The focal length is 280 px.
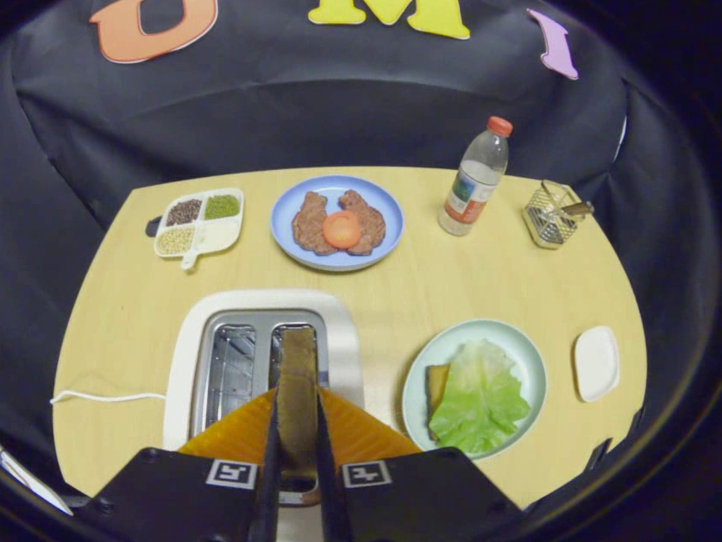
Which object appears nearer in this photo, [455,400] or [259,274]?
[455,400]

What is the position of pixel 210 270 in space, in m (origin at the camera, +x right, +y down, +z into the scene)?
(-0.220, 0.000, 0.366)

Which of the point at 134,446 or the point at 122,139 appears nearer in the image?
the point at 134,446

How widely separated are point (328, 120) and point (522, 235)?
0.49m

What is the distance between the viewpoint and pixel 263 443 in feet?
0.26

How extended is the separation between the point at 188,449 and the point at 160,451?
15mm

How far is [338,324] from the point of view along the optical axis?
0.552 ft

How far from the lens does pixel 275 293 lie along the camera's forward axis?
0.18 meters

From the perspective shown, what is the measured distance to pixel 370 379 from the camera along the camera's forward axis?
11.90 inches

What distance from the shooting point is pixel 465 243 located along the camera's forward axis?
450 mm

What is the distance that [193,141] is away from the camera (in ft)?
1.59

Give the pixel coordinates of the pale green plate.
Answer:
(536, 366)

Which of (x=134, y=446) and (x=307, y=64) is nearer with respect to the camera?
(x=134, y=446)

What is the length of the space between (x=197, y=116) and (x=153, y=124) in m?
0.11

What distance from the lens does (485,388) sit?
0.894ft

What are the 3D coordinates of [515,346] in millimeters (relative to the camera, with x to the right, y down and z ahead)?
(217, 114, 322)

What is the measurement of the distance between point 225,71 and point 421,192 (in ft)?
1.62

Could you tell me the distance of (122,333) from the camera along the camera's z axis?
0.28 meters

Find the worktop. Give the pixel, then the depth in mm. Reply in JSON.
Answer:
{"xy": [121, 299], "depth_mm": 311}
